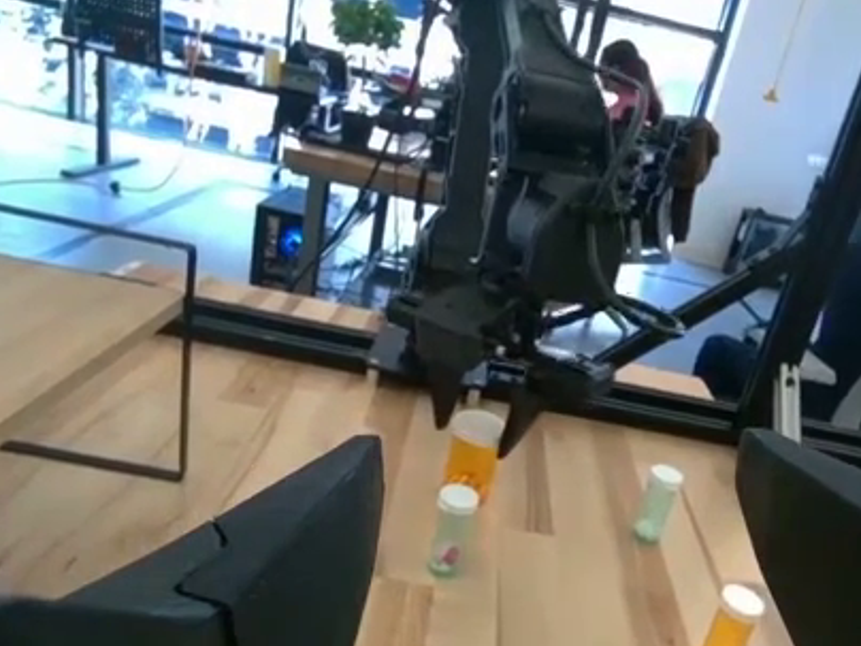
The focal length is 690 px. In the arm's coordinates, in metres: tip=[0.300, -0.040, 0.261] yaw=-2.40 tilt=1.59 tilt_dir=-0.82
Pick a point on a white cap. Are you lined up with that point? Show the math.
White cap: at (459, 499)
Spot straight below the gripper: below the picture
Gap right in the picture ≈ 0.008 m
Gap up in the picture ≈ 0.300 m
Picture right, in the arm's axes = (cos(yaw), sin(yaw)) = (cos(-2.40), sin(-2.40)) = (-0.737, -0.675)
Picture up, in the arm's axes = (-sin(yaw), cos(yaw)) = (0.675, -0.737)
Move = gap right × picture right + gap up × picture up = 0.008 × (-0.737, -0.675) + 0.300 × (0.675, -0.737) = (0.197, -0.226) m
New position = tip + move = (0.300, -0.040) + (0.197, -0.226) = (0.497, -0.266) m
Length of the move = √(0.197² + (-0.226)²) = 0.300 m
Lined up (within 0.02 m)? 0.300 ≥ 0.02, so no
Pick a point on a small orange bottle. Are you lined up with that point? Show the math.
Small orange bottle: at (742, 604)
Spot straight below the gripper: below the picture
Gap right in the picture ≈ 0.189 m
Gap up in the picture ≈ 0.251 m
Picture right, in the arm's axes = (cos(yaw), sin(yaw)) = (cos(-2.40), sin(-2.40)) = (-0.737, -0.675)
Picture up, in the arm's axes = (-sin(yaw), cos(yaw)) = (0.675, -0.737)
Move = gap right × picture right + gap up × picture up = 0.189 × (-0.737, -0.675) + 0.251 × (0.675, -0.737) = (0.030, -0.313) m
New position = tip + move = (0.300, -0.040) + (0.030, -0.313) = (0.330, -0.353) m
Length of the move = √(0.030² + (-0.313)²) = 0.314 m
Lined up (within 0.02 m)? 0.314 ≥ 0.02, so no
